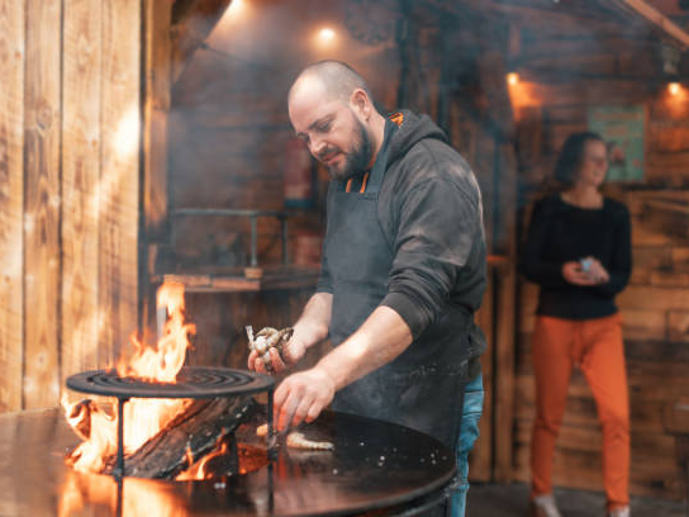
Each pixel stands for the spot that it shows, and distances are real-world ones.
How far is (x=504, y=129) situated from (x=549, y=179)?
485 mm

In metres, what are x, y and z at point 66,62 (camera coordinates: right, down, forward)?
(-1.12, -0.79, 3.55)

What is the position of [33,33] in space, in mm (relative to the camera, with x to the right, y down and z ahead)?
(-1275, -922, 3607)

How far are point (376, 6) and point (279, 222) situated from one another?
213 centimetres

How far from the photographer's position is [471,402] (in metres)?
2.76

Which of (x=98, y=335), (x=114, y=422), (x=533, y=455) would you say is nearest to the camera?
(x=114, y=422)

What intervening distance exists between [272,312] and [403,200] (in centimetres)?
203

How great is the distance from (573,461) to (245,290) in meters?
2.87

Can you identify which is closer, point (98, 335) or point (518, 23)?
point (98, 335)

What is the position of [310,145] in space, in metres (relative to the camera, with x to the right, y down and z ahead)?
(-0.10, -0.34, 2.62)

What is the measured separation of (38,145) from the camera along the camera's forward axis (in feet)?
11.8

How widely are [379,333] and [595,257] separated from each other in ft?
10.3

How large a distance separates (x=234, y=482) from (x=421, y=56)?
3437mm

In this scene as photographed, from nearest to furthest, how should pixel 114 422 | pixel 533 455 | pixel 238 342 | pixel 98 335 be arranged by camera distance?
1. pixel 114 422
2. pixel 98 335
3. pixel 238 342
4. pixel 533 455

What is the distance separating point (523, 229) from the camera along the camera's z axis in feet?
19.3

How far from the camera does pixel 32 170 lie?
363 cm

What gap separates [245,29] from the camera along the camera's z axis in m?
5.83

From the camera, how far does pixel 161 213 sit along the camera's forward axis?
354 centimetres

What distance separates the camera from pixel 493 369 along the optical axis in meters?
5.80

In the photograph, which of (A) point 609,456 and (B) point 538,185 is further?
(B) point 538,185

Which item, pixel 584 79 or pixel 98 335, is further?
pixel 584 79

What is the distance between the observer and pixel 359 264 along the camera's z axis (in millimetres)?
2706

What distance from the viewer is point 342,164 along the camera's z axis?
8.68ft
